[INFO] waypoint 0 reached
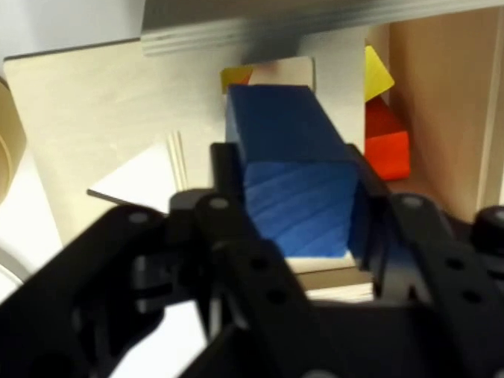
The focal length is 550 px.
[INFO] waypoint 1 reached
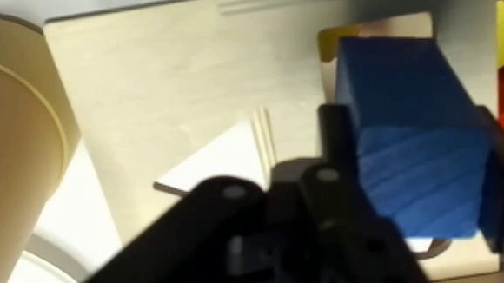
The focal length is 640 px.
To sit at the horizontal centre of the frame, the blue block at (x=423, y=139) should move left.
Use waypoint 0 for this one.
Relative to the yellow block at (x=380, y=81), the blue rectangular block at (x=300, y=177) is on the left in the image.
